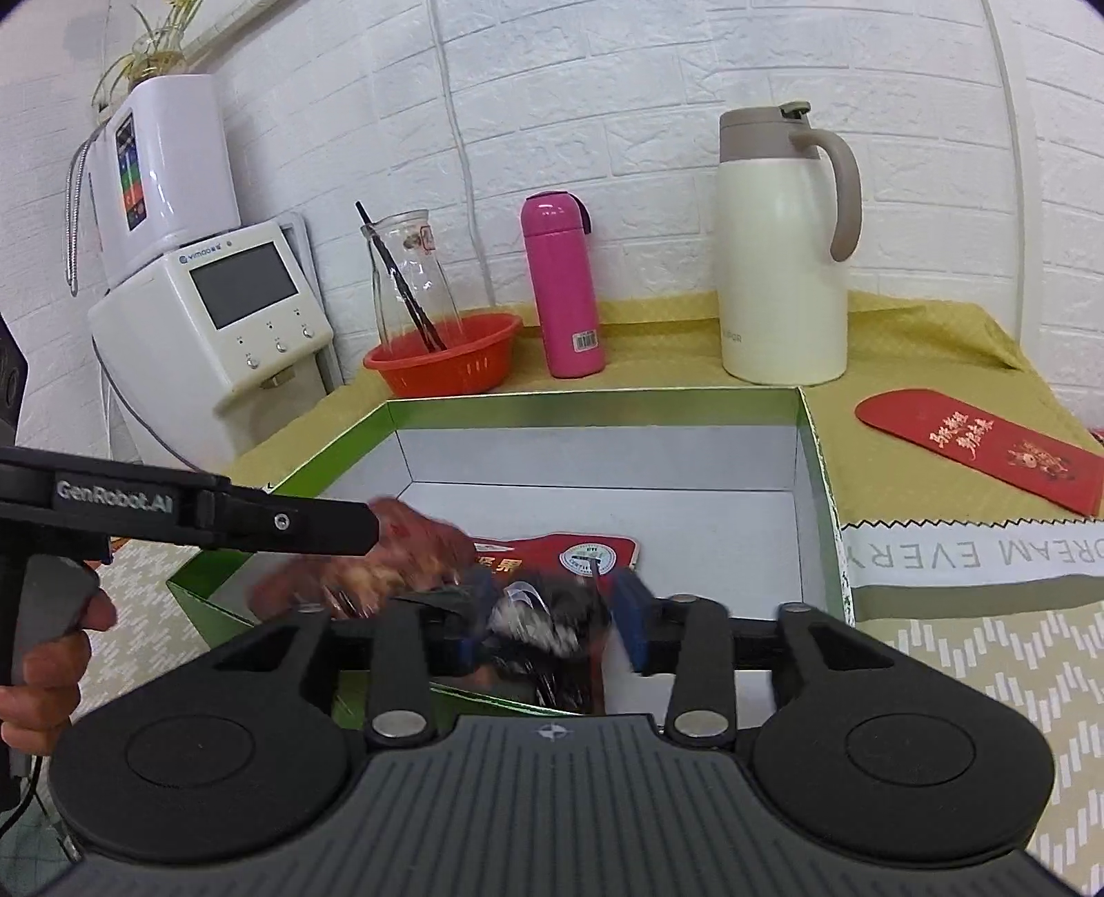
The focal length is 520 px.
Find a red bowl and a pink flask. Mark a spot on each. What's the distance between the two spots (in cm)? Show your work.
Red bowl: at (469, 368), depth ~ 51.9 cm
Pink flask: at (553, 219), depth ~ 48.3 cm
Difference in the image plane ~ 17.1 cm
Depth difference = 51.9 - 48.3 = 3.6 cm
Distance = sqrt(difference in the image plane**2 + depth difference**2) = sqrt(17.1**2 + 3.6**2) = 17.5 cm
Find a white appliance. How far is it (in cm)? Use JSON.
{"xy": [787, 219], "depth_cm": 37.8}
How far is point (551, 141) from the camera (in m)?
0.52
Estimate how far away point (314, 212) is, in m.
0.66
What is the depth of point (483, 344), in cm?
50.4
